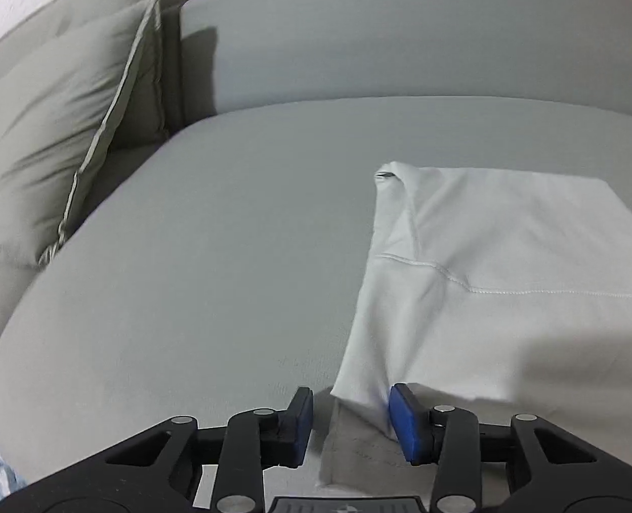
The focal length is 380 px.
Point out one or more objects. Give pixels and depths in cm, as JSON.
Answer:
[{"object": "white garment", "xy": [513, 278], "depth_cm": 18.9}, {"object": "backrest", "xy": [422, 46], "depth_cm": 50.7}, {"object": "grey sofa seat", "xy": [205, 253], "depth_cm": 30.1}]

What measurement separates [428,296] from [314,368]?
0.071 meters

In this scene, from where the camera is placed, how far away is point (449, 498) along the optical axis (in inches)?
2.20

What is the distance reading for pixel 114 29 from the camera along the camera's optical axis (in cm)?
46.5

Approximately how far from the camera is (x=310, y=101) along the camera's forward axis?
0.565m

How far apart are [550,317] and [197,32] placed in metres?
0.737

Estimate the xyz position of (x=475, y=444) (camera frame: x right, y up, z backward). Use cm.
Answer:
(3.8, -4.5, -7.7)

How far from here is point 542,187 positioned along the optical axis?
0.262m

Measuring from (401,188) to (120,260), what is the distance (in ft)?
0.858

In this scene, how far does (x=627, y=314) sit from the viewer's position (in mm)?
155

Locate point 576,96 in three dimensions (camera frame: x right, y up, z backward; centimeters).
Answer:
(39.7, 27.3, -45.1)

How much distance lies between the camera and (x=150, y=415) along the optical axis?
0.618 ft

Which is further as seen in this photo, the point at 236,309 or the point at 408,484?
the point at 236,309

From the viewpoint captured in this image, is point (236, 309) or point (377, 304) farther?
point (236, 309)

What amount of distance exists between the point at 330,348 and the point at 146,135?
62.3 cm

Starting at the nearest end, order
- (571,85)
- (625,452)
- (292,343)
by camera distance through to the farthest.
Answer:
(625,452)
(292,343)
(571,85)

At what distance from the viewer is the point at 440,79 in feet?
1.696

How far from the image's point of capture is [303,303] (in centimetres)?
23.4
